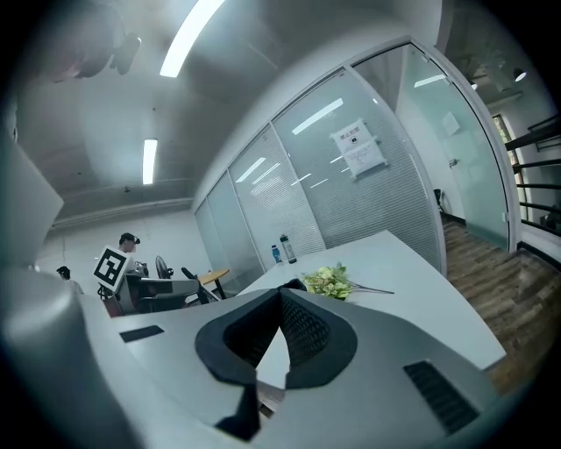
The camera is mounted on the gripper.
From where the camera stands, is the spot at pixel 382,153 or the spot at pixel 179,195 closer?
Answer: The spot at pixel 382,153.
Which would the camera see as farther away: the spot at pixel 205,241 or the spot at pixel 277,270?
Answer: The spot at pixel 205,241.
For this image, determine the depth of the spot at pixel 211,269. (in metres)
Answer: 3.44 metres.
